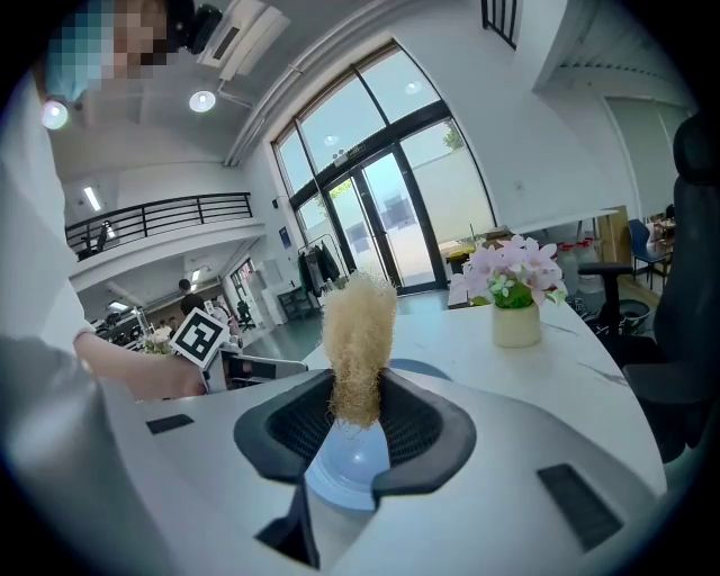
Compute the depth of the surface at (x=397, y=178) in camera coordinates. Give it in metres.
roughly 2.377 m

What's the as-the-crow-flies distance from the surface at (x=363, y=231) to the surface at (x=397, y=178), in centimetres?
roughly 105.9 cm

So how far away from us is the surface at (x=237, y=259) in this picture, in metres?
roughly 4.971 m

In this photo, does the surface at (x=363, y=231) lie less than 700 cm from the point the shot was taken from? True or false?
true

